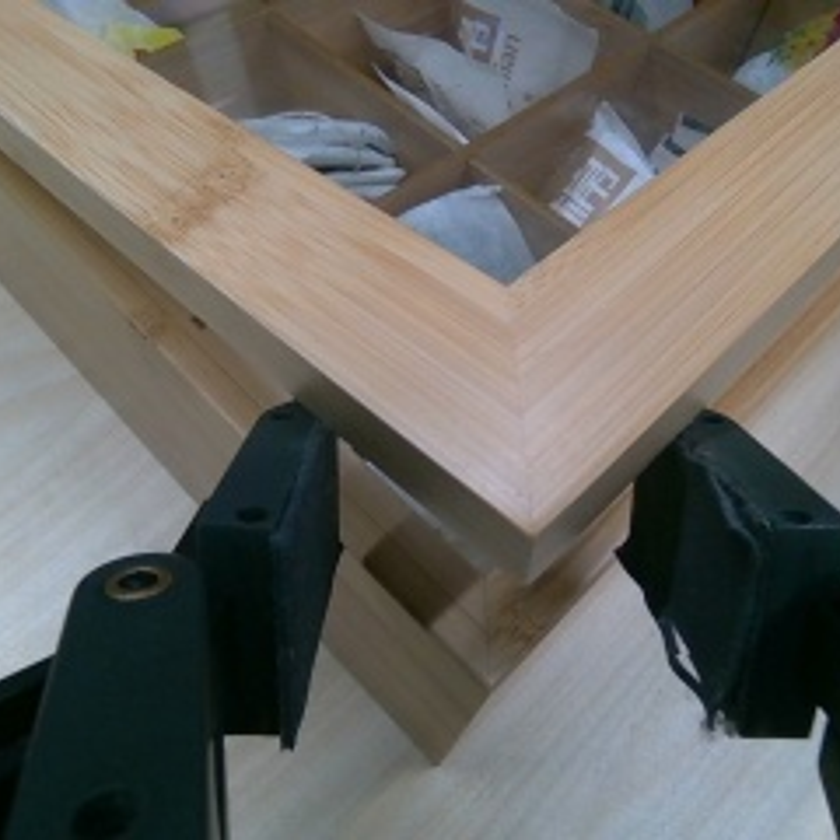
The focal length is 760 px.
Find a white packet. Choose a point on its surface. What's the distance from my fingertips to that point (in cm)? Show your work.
Where the fingertips would meet: pixel (491, 470), depth ≈ 11.4 cm
White packet: pixel (467, 218), depth ≈ 15.3 cm
Ahead = object depth − fingertip depth = 15.3 − 11.4 = 3.9 cm
Right of the fingertips ≈ -0.2 cm
Down from the fingertips ≈ -4.8 cm
Straight-line distance = √(ahead² + right² + down²) = √(3.9² + (-0.2)² + (-4.8)²) = 6.2 cm
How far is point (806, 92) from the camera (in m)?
0.115
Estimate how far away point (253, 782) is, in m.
0.164
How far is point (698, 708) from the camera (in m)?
0.181
